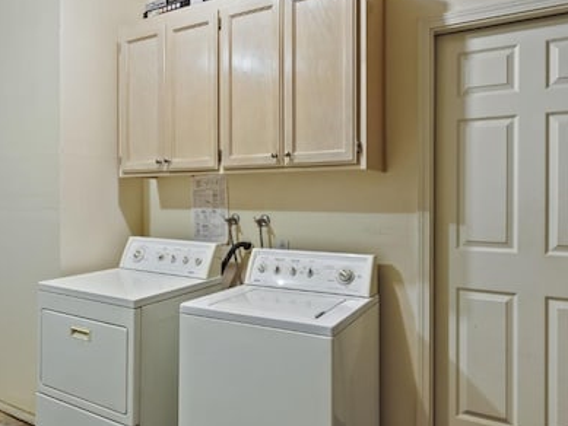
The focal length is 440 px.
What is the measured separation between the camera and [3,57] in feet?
8.26

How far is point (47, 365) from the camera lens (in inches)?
80.4

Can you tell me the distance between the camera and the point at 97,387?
1.88 meters

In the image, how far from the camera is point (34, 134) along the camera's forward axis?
2394 mm

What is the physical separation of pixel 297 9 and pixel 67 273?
174 centimetres

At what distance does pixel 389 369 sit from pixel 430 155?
3.24 ft

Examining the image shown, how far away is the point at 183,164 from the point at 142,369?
0.99 meters

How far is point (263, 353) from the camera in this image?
1532 mm

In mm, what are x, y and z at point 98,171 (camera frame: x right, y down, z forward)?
(-1046, -235, 2485)

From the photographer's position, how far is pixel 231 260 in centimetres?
242

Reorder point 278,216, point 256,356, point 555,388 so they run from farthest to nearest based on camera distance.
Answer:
point 278,216 → point 555,388 → point 256,356

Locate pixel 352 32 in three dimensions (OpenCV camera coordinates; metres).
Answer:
(0.28, -0.73, 1.78)

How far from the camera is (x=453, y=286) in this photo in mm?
2011

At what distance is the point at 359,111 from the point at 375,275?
2.36 ft

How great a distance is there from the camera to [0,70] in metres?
2.54

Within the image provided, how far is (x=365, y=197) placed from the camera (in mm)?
2092

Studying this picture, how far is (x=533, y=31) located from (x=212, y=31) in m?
1.41

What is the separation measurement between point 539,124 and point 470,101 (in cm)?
29

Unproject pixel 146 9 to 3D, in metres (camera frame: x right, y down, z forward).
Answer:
(-0.77, -1.14, 2.45)

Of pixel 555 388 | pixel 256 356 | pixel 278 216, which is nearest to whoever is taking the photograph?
pixel 256 356

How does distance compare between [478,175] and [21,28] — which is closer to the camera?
[478,175]

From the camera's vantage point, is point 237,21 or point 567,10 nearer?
point 567,10

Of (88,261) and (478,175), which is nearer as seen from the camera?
(478,175)
